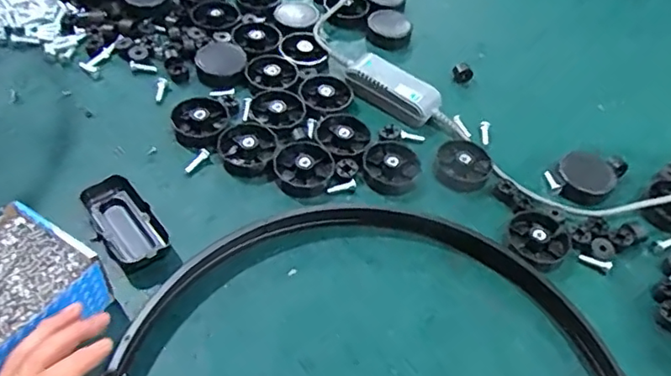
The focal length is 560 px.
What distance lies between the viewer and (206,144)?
64.3 centimetres

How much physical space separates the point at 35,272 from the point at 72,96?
11.78 inches

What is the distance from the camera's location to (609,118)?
0.765 m

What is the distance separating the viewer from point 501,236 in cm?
61.0

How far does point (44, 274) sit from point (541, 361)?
44.1 cm

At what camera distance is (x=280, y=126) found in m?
0.671

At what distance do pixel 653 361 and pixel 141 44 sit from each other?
691 millimetres

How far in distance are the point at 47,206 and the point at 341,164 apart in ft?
1.026

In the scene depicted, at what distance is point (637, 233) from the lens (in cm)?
61.3

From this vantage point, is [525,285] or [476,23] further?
[476,23]

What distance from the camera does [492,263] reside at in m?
0.576

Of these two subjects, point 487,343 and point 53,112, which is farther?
point 53,112

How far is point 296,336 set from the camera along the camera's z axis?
1.690 feet

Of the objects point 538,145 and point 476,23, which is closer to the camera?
point 538,145

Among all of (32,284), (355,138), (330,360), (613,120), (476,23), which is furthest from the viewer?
(476,23)

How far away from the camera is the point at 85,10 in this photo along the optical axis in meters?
0.767

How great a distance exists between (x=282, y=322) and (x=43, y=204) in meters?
0.280

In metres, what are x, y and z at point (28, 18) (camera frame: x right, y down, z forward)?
(-0.412, -0.227, 0.752)

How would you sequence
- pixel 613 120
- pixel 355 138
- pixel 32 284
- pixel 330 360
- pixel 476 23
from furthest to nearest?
pixel 476 23, pixel 613 120, pixel 355 138, pixel 330 360, pixel 32 284

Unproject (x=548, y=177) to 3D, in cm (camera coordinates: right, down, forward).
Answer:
(25.5, -1.3, 67.1)

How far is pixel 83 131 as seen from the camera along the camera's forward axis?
0.650 metres

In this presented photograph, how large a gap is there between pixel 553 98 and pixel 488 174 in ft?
0.649

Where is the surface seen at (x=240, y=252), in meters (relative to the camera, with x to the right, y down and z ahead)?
(-0.095, 0.065, 0.565)
